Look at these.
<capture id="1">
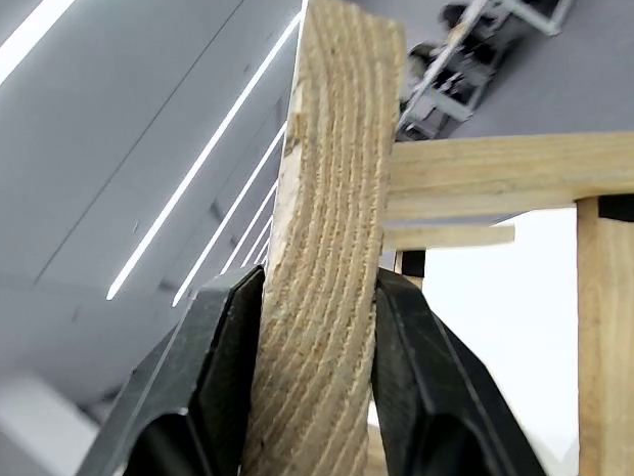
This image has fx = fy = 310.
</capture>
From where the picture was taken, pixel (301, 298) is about 7 cm away.
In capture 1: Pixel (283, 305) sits 7 cm from the camera.
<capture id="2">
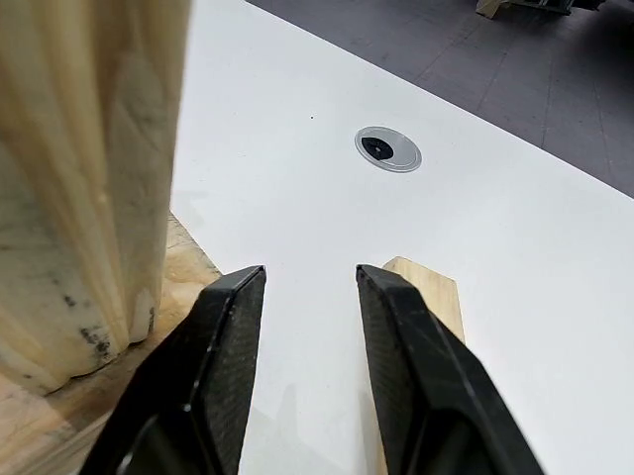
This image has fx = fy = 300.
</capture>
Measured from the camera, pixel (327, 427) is 15 cm away.
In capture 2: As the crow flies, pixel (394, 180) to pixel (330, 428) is 22 cm.
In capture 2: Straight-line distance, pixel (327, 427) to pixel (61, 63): 17 cm.
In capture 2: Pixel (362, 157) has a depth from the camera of 29 cm.
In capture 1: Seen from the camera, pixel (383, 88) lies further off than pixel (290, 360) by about 2 cm.
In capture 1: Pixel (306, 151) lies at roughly 9 cm from the camera.
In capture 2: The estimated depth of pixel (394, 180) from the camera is 28 cm.
